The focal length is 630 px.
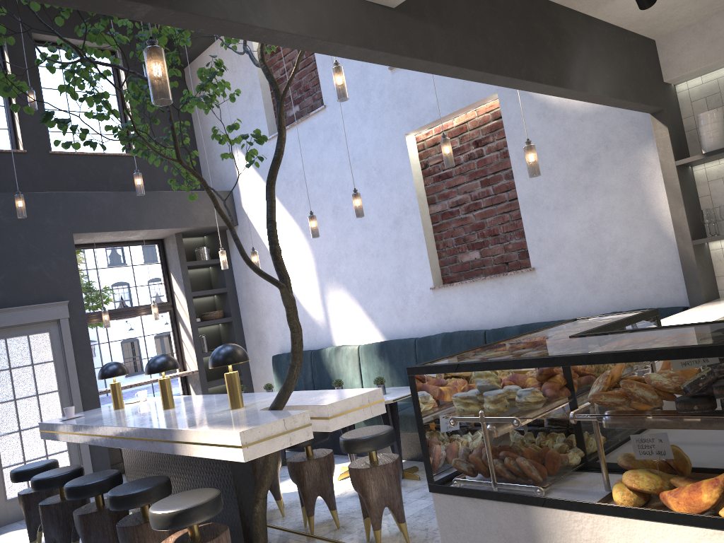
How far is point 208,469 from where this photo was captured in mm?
4236

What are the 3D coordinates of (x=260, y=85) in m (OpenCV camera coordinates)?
(-1.32, -2.49, 8.15)

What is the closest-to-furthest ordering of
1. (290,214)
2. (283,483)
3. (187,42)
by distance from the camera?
(187,42), (283,483), (290,214)

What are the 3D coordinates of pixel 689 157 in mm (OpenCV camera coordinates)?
(2328, -853, 4454)

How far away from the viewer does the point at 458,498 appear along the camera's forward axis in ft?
7.02

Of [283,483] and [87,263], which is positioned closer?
[283,483]

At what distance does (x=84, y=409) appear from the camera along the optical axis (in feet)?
23.4

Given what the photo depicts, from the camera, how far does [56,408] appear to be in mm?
6929

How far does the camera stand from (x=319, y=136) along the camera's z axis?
24.2 feet

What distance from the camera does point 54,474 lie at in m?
4.66

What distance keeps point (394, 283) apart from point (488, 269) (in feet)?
3.73

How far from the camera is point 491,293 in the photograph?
5828 millimetres

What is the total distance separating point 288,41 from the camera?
7.18 feet

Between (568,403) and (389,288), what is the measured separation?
502 centimetres

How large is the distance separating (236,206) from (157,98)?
256 inches

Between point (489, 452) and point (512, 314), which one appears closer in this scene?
point (489, 452)

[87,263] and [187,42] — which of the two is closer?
[187,42]

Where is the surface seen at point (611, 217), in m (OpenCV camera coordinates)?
(1.96, -0.47, 4.93)

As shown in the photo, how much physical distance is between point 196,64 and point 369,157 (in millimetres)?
3969

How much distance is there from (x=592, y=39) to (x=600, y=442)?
279 cm

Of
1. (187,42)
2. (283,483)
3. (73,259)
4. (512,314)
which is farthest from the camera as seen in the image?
(73,259)

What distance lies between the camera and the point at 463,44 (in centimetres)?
280

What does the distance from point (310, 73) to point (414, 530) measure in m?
5.47
